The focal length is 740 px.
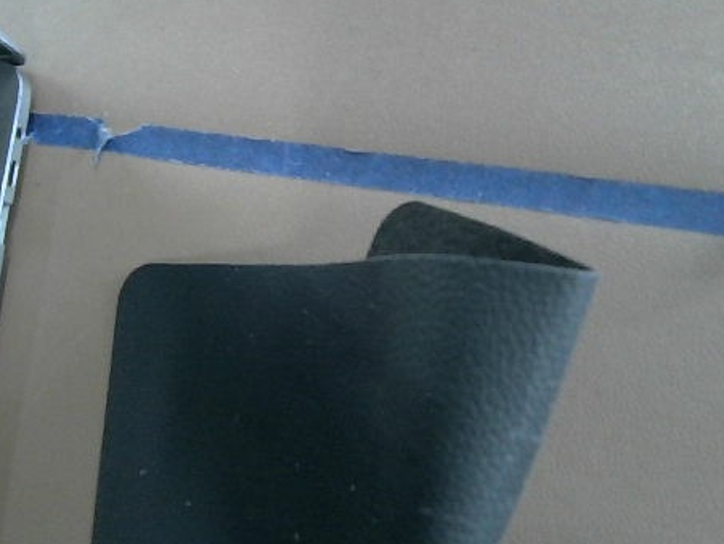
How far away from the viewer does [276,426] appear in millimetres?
183

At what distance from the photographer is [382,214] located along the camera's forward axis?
195mm

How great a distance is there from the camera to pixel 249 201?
20.4 cm

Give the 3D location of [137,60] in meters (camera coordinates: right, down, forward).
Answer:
(-0.067, -0.063, 0.219)

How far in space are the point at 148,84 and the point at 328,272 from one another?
8.4cm

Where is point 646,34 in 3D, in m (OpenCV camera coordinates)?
(0.069, -0.058, 0.187)

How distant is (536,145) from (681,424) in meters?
0.074

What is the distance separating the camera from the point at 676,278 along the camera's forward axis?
0.177 meters

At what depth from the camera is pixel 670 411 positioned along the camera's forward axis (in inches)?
6.81

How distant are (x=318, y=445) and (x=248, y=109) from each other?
95mm

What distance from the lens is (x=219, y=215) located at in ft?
0.676

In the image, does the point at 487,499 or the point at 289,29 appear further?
the point at 289,29

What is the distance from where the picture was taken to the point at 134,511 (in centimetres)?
19.3

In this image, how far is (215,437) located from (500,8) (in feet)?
0.436

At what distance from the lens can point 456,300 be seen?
14.9cm

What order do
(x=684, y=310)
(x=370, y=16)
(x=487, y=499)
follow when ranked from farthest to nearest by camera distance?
1. (x=370, y=16)
2. (x=684, y=310)
3. (x=487, y=499)

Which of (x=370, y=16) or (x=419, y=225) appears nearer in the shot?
(x=419, y=225)

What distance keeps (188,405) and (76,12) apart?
0.128 meters

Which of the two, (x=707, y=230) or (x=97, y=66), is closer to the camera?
(x=707, y=230)

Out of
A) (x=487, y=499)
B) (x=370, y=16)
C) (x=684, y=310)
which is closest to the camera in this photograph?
(x=487, y=499)

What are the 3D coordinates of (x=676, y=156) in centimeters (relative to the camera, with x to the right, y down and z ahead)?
(7.4, -2.7, 18.1)

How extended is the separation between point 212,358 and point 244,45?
9.0 cm

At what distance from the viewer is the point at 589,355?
0.179 metres
